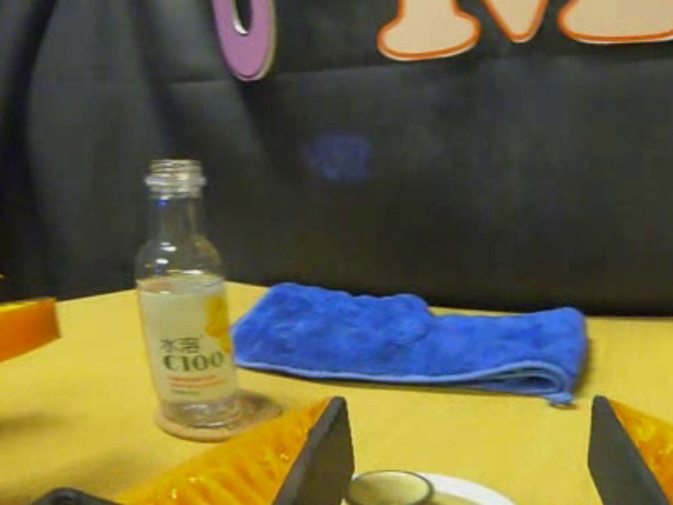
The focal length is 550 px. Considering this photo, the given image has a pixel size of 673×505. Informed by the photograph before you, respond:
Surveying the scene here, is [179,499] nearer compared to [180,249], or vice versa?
[179,499]

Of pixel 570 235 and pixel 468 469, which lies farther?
pixel 570 235

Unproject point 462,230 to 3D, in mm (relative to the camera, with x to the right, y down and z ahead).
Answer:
(158, -30, 661)

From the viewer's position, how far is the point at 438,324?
0.545 metres

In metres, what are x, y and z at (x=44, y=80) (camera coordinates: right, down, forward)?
(-0.662, -0.372, 0.990)

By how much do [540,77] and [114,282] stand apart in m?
0.834

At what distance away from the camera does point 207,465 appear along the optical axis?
121 millimetres

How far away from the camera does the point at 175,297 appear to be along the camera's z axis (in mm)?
345

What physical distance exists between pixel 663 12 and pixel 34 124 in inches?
47.04

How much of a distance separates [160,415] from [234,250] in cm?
49.3

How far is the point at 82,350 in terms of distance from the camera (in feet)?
1.799

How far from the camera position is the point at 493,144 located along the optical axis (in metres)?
0.606

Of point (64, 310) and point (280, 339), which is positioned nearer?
point (280, 339)

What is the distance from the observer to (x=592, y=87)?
1.736 ft

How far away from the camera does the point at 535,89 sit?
0.563m

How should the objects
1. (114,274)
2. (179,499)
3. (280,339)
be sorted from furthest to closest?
1. (114,274)
2. (280,339)
3. (179,499)

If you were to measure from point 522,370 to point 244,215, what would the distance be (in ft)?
1.723

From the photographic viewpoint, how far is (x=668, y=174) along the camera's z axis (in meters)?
0.511

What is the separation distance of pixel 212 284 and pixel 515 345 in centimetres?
27.8

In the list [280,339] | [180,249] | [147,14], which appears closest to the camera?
[180,249]

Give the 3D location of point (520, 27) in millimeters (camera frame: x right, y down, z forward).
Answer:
(205, -297, 545)

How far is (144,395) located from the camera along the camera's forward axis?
432 mm

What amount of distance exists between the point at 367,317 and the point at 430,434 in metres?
0.214
